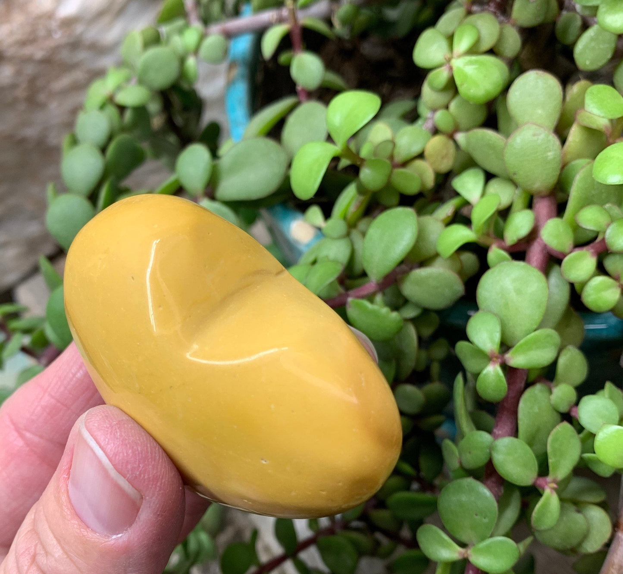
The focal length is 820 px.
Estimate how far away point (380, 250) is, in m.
0.184
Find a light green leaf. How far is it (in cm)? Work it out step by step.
Position in the image: (389, 241)
Opposite edges: (369, 274), (408, 208)
Size in pixels = sqrt((408 - 369)**2 + (274 - 208)**2) = 77 px
Actual size ~ 1.7 cm
Distance = focal length * actual size / size in pixels = 820 * 1.7 / 77 = 18.1 cm
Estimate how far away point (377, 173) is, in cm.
19.2
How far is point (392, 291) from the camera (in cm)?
19.5
